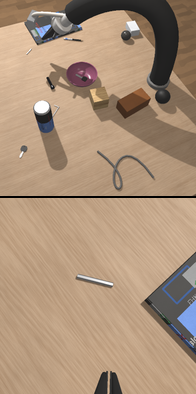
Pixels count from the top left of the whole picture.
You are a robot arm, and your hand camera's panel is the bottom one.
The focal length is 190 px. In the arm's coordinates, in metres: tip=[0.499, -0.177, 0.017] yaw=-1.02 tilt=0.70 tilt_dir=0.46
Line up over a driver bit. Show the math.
Driver bit: pixel (94, 280)
Where the gripper would land, going straight down: (102, 353)
Gap right in the image ≈ -0.009 m
Gap up in the image ≈ 0.067 m
Image right, in the arm's axes = (cos(yaw), sin(yaw)) = (cos(-1.02), sin(-1.02)) = (0.523, -0.852)
Image up, in the arm's axes = (-sin(yaw), cos(yaw)) = (0.852, 0.523)
Move = gap right × image right + gap up × image up = -0.009 × (0.523, -0.852) + 0.067 × (0.852, 0.523) = (0.052, 0.043) m
Target = tip + move = (0.499, -0.177) + (0.052, 0.043) = (0.551, -0.134) m
Distance to move = √(0.052² + 0.043²) = 0.067 m
Lined up already (within 0.02 m)? 0.067 ≥ 0.02, so no
